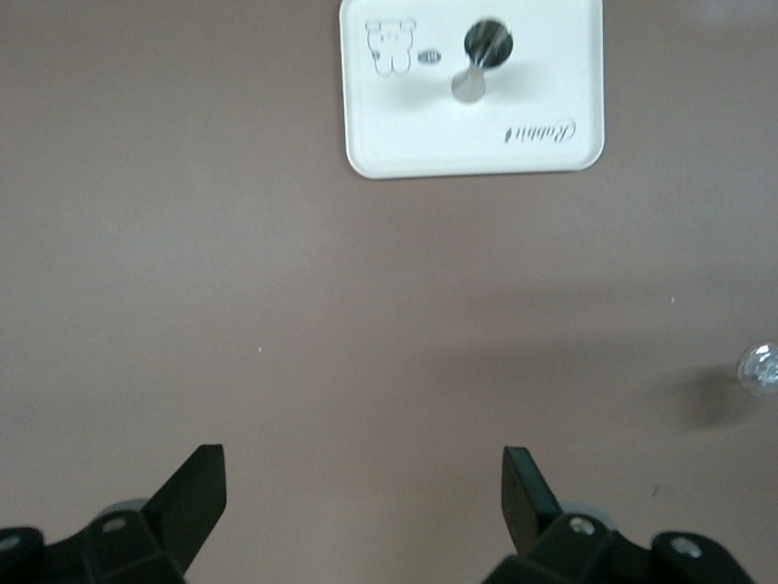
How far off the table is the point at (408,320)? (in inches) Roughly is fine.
Its height is 0 inches.

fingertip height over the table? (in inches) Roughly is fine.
I'd estimate 16 inches.

